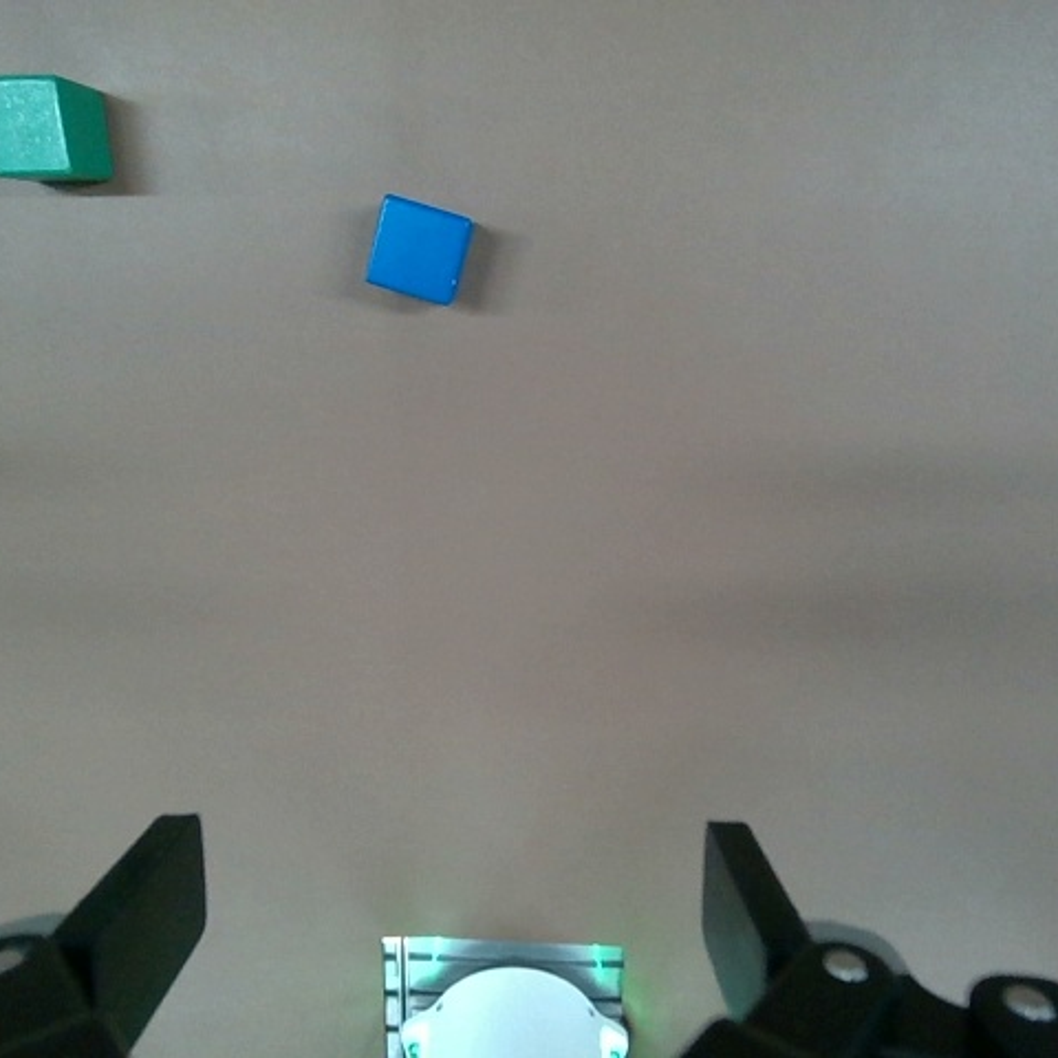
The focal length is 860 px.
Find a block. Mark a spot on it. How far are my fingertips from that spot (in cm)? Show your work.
Where the fingertips would meet: pixel (463, 843), depth: about 16.4 cm
Block: pixel (40, 122), depth: about 45.8 cm
Forward = object depth - fingertip depth = 45.8 - 16.4 = 29.4 cm
Right of the fingertips: about -24.9 cm
Down from the fingertips: about -28.2 cm
Straight-line distance = sqrt(forward^2 + right^2 + down^2) = sqrt(29.4^2 + (-24.9)^2 + (-28.2)^2) = 47.7 cm
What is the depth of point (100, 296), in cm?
53.6
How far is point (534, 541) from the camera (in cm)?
57.9
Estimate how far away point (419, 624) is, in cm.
60.1
